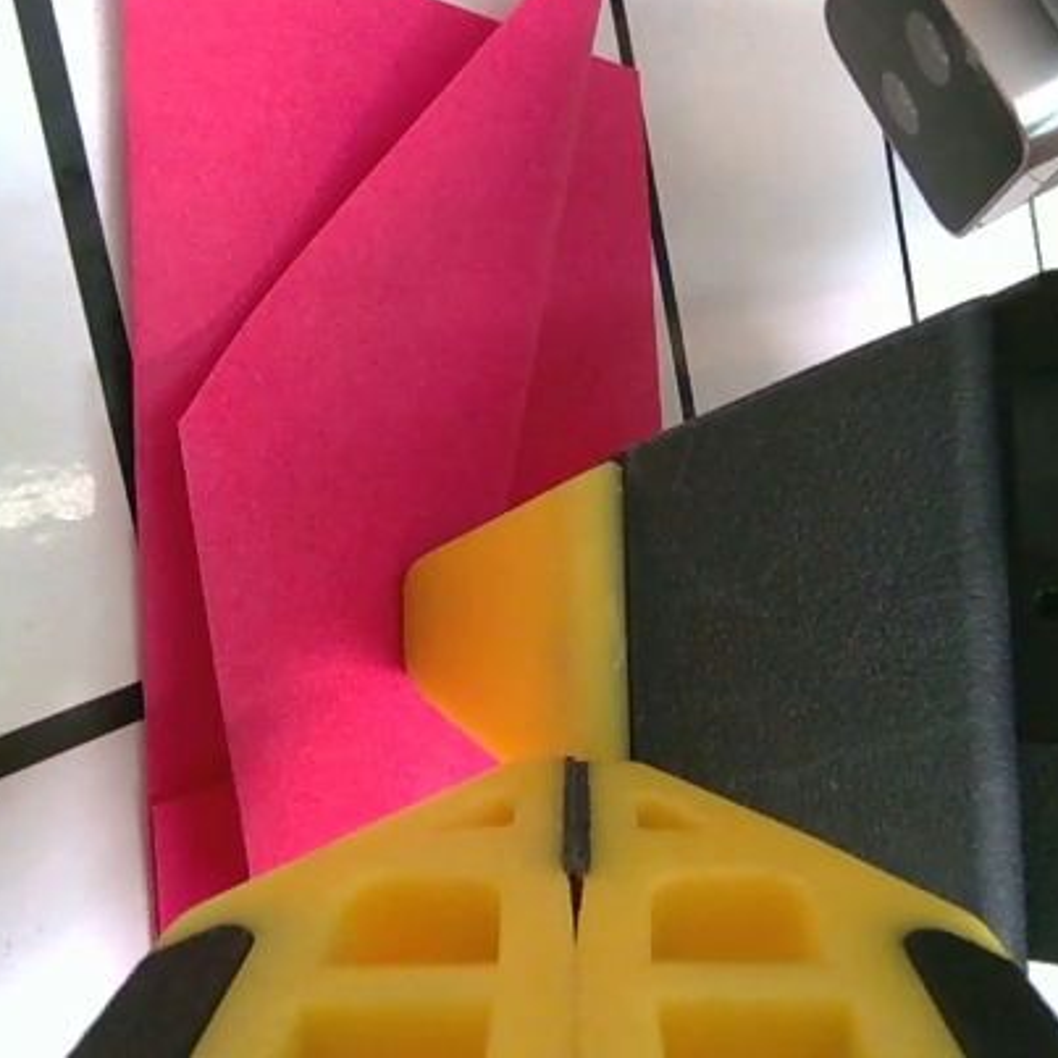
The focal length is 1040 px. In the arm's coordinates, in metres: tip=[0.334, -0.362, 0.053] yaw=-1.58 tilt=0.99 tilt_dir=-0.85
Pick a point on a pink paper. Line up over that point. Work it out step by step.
Pink paper: pixel (284, 61)
Spot straight below the gripper: (301, 756)
Error right in the image ≈ -0.007 m
Error up in the image ≈ 0.084 m
Image right, in the arm's axes = (cos(yaw), sin(yaw)) = (cos(-1.58), sin(-1.58)) = (-0.009, -1.000)
Image up, in the arm's axes = (-sin(yaw), cos(yaw)) = (1.000, -0.009)
Move = error right × image right + error up × image up = -0.007 × (-0.009, -1.000) + 0.084 × (1.000, -0.009) = (0.084, 0.006) m
New position = tip + move = (0.334, -0.362) + (0.084, 0.006) = (0.418, -0.356) m
Distance to move = √(0.084² + 0.006²) = 0.084 m
Lined up before the move (within 0.02 m)? 0.084 ≥ 0.02, so no
